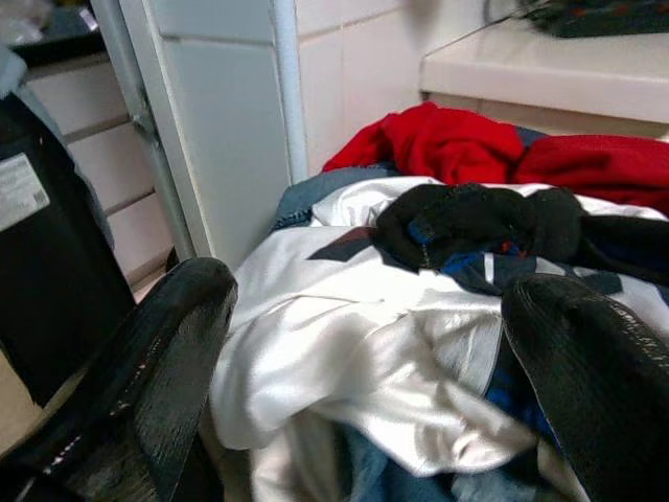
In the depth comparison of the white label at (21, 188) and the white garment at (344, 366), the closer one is the white garment.
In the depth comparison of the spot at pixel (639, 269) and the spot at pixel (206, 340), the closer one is the spot at pixel (206, 340).
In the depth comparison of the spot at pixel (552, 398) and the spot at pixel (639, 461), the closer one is the spot at pixel (639, 461).
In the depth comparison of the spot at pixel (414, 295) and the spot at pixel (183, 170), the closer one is the spot at pixel (414, 295).
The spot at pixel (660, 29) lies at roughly 0.514 m from the camera.
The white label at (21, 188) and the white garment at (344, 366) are 0.337 m apart.
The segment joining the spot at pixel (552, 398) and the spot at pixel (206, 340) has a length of 0.070 m.
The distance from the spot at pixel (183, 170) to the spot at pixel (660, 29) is 0.585 m.
